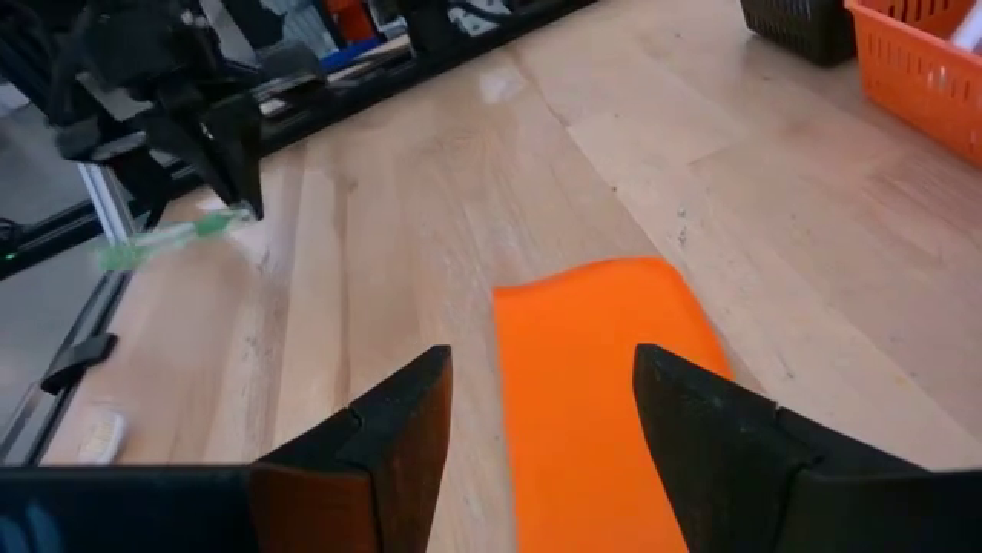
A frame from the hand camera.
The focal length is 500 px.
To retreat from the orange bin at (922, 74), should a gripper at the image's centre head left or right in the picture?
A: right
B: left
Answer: B
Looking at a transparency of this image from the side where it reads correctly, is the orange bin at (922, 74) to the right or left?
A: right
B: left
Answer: A
